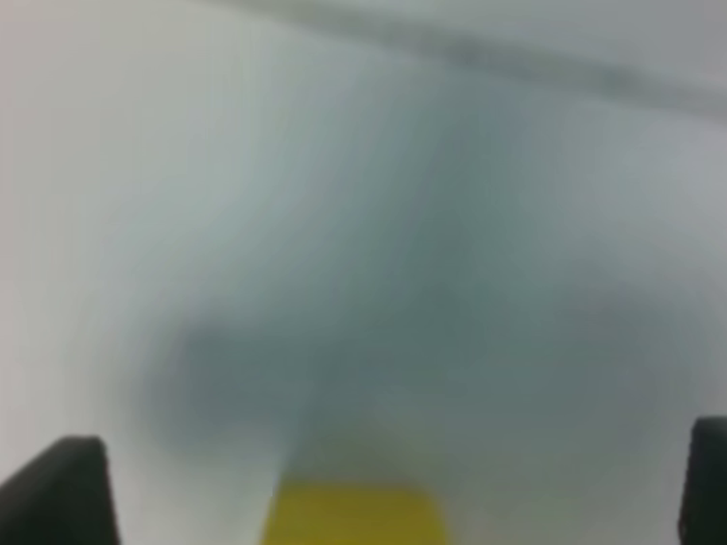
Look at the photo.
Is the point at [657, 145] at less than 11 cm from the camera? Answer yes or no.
No
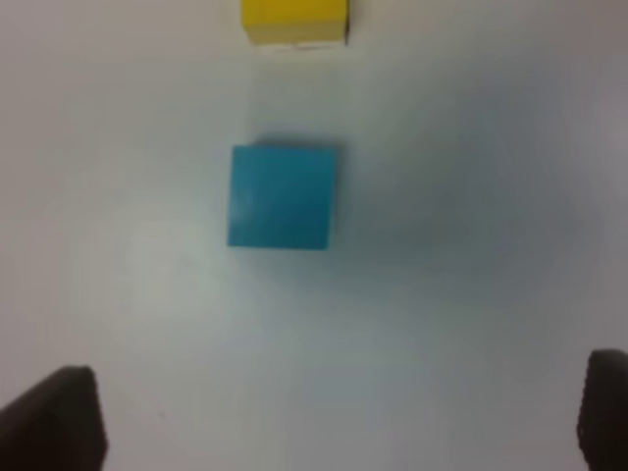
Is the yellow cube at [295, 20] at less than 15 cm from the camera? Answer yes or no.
No
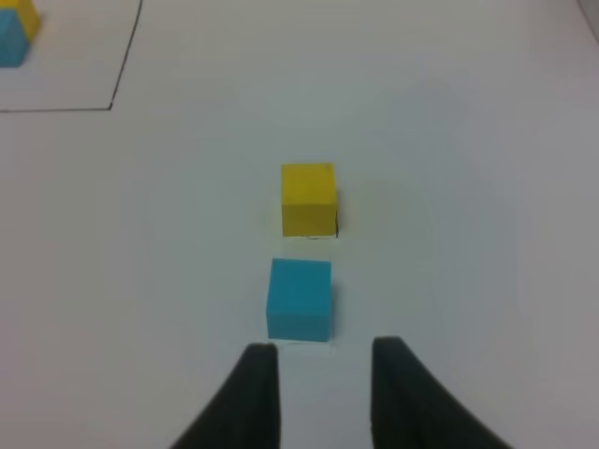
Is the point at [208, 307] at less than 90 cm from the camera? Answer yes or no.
Yes
